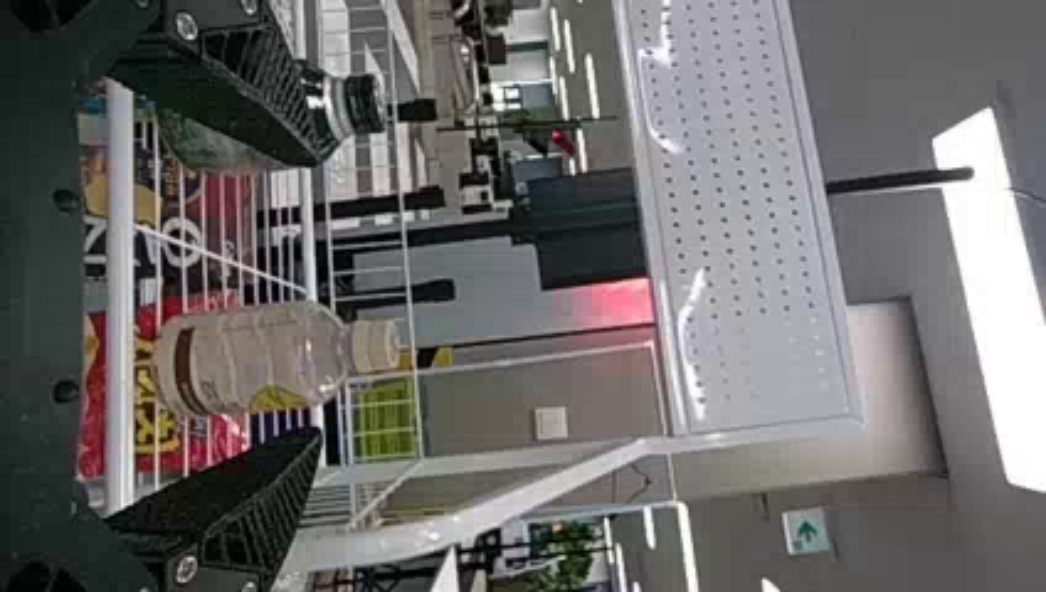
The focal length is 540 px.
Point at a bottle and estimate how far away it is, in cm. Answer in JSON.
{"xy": [255, 358], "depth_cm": 29.2}
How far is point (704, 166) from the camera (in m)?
0.552
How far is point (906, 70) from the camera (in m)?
2.073
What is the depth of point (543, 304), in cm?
224.6
